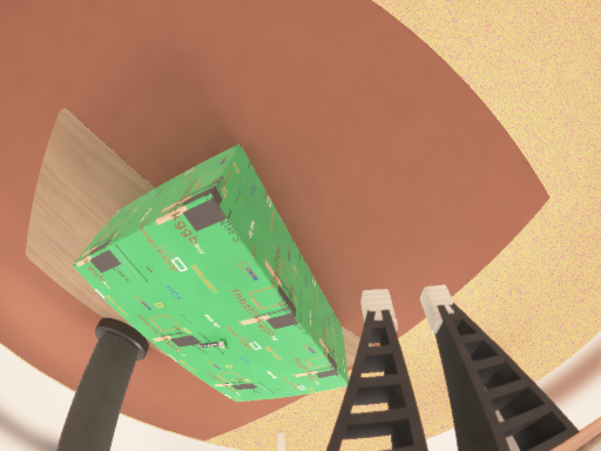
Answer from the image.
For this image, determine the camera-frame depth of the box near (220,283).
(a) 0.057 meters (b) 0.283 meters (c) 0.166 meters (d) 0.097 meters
c
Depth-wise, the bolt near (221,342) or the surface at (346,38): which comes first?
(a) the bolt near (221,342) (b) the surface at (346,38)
b
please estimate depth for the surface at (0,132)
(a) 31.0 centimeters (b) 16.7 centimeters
b
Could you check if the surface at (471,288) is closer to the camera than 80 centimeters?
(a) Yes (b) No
b
